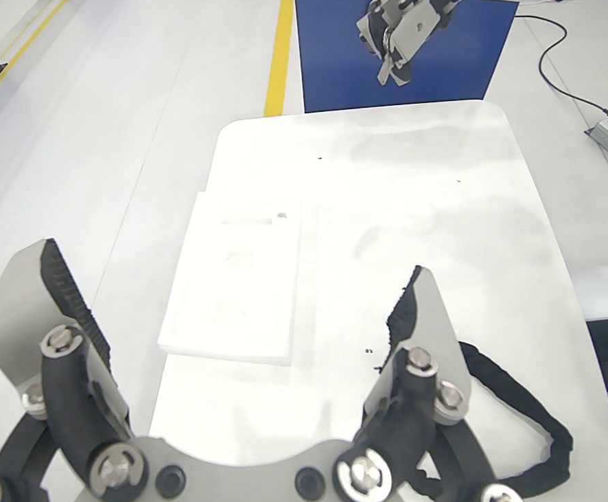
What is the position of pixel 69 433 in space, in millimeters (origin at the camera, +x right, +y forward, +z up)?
(-49, 61, -39)

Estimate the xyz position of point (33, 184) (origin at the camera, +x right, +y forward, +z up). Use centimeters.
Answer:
(-152.6, 160.5, 38.4)

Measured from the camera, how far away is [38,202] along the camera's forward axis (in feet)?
5.01

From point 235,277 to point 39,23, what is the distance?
424.3 cm

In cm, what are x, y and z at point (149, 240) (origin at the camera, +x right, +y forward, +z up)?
(-66.6, 134.1, 4.8)

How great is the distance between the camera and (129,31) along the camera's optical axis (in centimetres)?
239.9

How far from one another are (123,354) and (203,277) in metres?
0.81

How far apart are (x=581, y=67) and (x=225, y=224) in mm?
2032

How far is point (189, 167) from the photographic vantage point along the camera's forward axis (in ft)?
5.08

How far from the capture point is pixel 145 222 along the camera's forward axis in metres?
1.39

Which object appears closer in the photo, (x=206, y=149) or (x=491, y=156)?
(x=491, y=156)

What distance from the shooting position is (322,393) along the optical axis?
0.46 meters

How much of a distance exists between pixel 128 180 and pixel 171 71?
3.090ft

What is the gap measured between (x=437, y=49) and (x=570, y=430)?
0.68 m

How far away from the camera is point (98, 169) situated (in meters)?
1.60

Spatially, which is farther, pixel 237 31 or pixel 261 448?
pixel 237 31

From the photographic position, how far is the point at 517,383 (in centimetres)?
44.4

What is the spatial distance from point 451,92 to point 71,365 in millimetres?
898

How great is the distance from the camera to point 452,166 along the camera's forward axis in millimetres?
654

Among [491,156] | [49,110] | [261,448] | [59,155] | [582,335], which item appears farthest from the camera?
[49,110]

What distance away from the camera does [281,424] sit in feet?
1.44

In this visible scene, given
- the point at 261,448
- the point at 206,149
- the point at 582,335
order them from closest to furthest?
1. the point at 261,448
2. the point at 582,335
3. the point at 206,149
